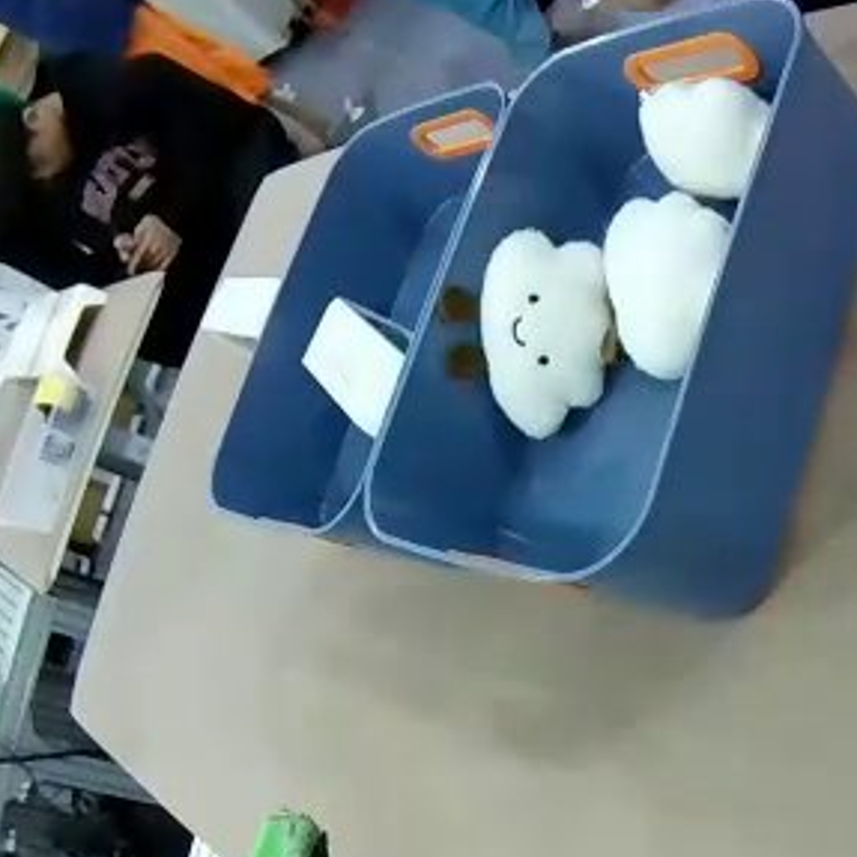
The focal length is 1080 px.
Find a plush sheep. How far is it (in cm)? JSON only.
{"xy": [544, 297], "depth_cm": 52.3}
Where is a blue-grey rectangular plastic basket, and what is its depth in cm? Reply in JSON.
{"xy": [658, 500], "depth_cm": 39.2}
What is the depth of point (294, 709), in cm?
69.8
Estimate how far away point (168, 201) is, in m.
2.23
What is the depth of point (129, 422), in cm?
188.1
